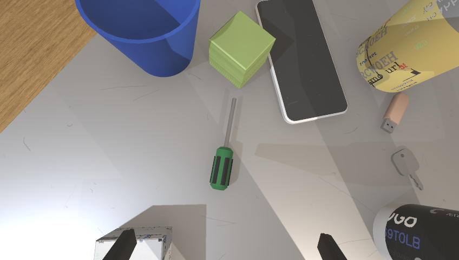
### My fingers need to get to the phone @ (301, 61). Left or right, up or down, forward or back, by how much each?
right 80 millimetres / up 72 millimetres / forward 168 millimetres

### Give the end-effector-frame move to the can @ (411, 46), all three parts.
right 159 millimetres / up 88 millimetres / forward 120 millimetres

### L/R offset to the plug @ (394, 112) from the tips?
right 183 millimetres

### How should the jaws travel relative to themselves to get to the spot at (405, 82)?
right 180 millimetres / up 54 millimetres / forward 140 millimetres

### Work out how far left or right the cup @ (146, 25) is from the claw.
left 90 millimetres

### Could you tell me how far to the left or right the screwdriver @ (223, 158) is from the fingers?
left 5 millimetres

### What is the distance that the fingertips are from the key @ (406, 165)?
225 millimetres

### Give me the side offset to the block @ (240, 49), measured from the fingertips.
right 10 millimetres

